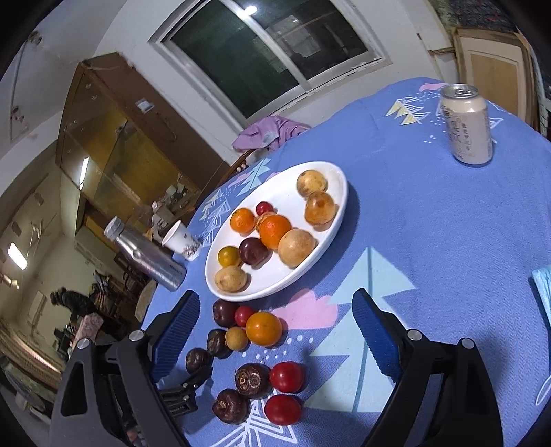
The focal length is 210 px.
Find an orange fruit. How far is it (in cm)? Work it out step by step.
Location: (272, 228)
Edge pixels: (263, 243), (283, 215)
Span in the image = sqrt((283 - 263)^2 + (243 - 215)^2) = 34 px
Real span ≈ 4.4 cm
Depth = focal length * real span / span in the image = 210 * 4.4 / 34 = 27.2 cm
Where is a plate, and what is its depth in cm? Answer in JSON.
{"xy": [289, 204], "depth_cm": 35.1}
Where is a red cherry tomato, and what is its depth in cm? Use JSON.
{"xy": [288, 374], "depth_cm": 14.8}
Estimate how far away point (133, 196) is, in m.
1.526
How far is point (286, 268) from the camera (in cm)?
25.6
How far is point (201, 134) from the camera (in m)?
1.375
